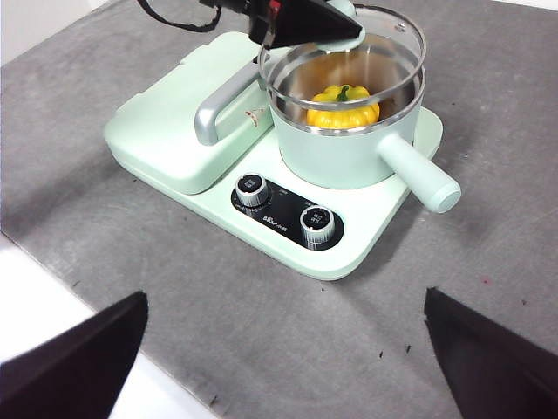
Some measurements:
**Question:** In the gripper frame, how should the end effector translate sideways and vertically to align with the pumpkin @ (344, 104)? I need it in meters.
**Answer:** 0.053 to the right and 0.031 up

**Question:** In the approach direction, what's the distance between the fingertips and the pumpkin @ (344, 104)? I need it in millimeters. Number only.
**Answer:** 263

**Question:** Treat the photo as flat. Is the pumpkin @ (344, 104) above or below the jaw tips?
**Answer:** above

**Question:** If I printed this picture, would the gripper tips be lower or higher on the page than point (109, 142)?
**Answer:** lower

